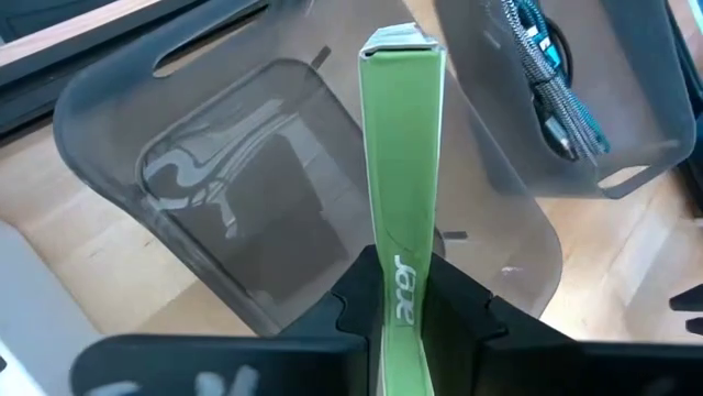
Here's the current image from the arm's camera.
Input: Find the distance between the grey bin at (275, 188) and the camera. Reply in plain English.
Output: The grey bin at (275, 188) is at a depth of 20.6 cm.
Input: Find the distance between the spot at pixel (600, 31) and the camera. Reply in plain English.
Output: The spot at pixel (600, 31) is at a depth of 31.0 cm.
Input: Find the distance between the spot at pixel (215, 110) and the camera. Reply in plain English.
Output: The spot at pixel (215, 110) is at a depth of 19.5 cm.
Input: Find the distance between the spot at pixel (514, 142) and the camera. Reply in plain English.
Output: The spot at pixel (514, 142) is at a depth of 24.9 cm.
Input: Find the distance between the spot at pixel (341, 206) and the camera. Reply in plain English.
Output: The spot at pixel (341, 206) is at a depth of 22.4 cm.
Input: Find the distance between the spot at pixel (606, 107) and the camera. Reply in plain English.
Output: The spot at pixel (606, 107) is at a depth of 30.5 cm.
